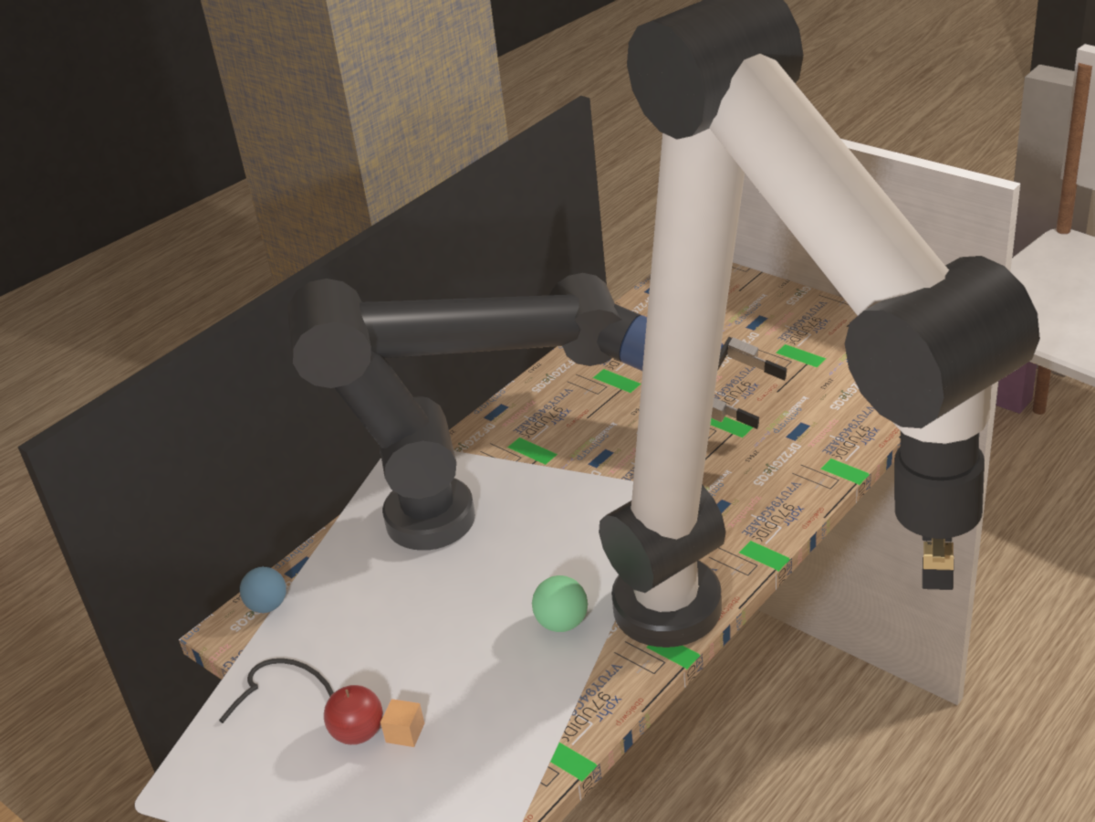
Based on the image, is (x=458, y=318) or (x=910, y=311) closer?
(x=910, y=311)

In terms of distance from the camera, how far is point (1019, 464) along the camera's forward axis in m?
3.02

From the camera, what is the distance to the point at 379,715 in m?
1.57

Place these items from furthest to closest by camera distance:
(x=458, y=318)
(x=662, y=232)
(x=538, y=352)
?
(x=538, y=352)
(x=458, y=318)
(x=662, y=232)

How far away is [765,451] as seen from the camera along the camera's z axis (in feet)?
6.29

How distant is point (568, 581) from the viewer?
1.67 metres

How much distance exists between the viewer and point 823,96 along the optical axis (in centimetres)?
450.1

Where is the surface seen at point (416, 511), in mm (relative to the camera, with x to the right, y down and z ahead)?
(-168, 128, 1818)

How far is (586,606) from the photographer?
1.67 m

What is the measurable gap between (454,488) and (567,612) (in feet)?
0.96

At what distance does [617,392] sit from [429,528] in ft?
1.30

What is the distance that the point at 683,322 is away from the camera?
1.34 metres

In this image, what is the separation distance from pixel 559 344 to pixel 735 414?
254mm

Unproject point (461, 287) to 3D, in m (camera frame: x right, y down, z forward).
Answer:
(-0.137, -0.197, 2.254)

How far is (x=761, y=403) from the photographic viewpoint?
6.573 ft

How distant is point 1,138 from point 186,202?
62.7 centimetres

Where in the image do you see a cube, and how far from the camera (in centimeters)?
[402, 722], 155.8 centimeters

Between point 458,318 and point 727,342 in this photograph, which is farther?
point 727,342
